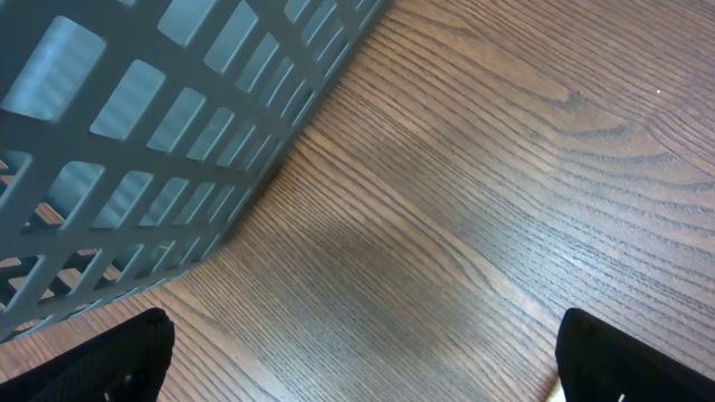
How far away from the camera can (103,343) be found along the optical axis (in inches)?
2.84

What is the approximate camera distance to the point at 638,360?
67mm

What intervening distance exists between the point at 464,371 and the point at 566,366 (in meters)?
0.174

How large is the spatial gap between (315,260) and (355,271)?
0.031m

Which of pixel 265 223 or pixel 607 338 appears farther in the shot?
pixel 265 223

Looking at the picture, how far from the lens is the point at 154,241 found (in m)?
0.173

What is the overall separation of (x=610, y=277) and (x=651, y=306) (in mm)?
28

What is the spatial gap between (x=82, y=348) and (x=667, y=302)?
0.286m

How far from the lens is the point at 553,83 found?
243 millimetres

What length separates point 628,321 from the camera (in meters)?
0.222

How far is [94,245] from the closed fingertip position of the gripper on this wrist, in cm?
11.1

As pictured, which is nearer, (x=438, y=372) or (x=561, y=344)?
(x=561, y=344)

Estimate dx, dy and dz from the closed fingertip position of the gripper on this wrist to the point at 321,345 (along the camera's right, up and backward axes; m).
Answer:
(-0.026, -0.070, -0.165)

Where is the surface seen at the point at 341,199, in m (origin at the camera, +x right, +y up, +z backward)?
(-0.013, 0.002, -0.267)

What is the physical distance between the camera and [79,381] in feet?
0.212

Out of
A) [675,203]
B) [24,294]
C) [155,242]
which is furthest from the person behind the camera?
[675,203]

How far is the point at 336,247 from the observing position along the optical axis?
0.264 metres

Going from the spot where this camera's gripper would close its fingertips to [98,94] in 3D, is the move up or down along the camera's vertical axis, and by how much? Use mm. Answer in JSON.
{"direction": "up", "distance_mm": 64}

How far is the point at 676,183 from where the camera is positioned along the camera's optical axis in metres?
0.223

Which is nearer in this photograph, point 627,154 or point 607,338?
point 607,338

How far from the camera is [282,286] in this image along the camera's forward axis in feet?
0.886

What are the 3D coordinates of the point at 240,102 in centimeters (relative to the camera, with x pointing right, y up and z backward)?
(-5.3, 4.4, -16.1)

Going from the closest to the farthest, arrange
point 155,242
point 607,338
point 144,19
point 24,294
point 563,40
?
point 607,338
point 144,19
point 24,294
point 155,242
point 563,40

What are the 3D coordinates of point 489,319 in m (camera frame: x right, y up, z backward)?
(0.086, -0.078, -0.239)

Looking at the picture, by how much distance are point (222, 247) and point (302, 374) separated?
0.110 metres

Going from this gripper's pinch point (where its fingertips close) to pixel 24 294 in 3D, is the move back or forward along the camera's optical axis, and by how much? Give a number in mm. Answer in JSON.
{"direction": "forward", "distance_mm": 28}

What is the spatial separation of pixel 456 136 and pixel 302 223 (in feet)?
0.419
